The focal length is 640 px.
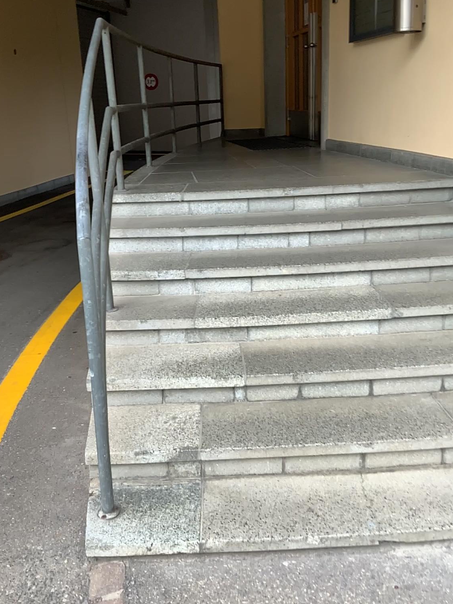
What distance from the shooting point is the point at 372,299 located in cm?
305

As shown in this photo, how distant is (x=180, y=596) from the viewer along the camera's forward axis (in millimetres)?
1954

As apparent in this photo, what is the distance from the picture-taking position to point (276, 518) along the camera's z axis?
219cm

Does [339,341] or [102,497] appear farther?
[339,341]

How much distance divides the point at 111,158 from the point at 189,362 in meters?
1.34

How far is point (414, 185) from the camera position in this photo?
3.93 m

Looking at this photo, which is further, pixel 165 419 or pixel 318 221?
pixel 318 221

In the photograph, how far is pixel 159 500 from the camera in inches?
89.9

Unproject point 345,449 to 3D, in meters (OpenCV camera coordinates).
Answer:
(0.45, 0.55, 2.40)

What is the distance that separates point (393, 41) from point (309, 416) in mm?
3054

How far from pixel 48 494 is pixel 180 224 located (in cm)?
160

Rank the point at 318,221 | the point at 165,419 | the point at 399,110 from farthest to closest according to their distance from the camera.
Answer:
the point at 399,110 > the point at 318,221 > the point at 165,419

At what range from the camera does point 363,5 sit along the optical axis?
4.74m

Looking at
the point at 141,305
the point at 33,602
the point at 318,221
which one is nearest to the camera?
the point at 33,602

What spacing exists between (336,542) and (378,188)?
2414mm

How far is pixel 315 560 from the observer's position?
6.82 feet

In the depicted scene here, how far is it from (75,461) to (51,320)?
5.57 ft

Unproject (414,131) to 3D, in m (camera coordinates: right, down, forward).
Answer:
(1.26, -1.14, 4.23)

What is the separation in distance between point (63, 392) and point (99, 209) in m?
0.96

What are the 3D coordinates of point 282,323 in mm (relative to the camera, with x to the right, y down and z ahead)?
(259, 100, 2945)

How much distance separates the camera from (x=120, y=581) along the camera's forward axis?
2.03 m

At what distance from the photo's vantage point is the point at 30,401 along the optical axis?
3216 mm

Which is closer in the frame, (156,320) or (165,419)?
(165,419)
